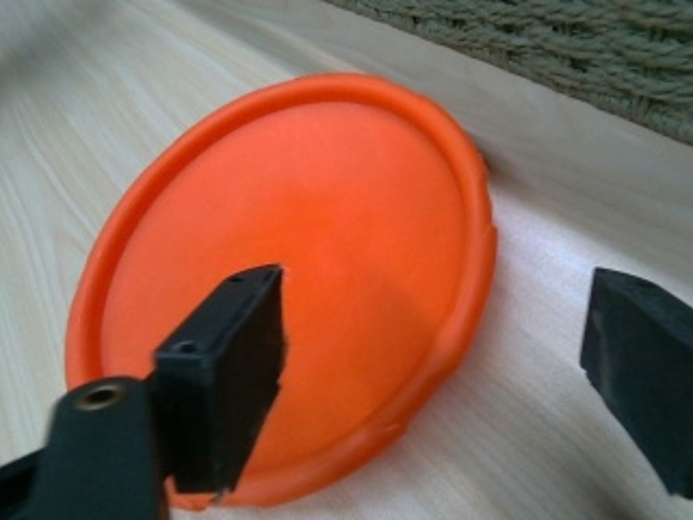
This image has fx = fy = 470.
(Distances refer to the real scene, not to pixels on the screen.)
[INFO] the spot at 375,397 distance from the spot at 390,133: 9.0 centimeters
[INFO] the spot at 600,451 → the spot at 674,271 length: 5.2 centimeters
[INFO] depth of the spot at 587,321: 8.9 centimeters
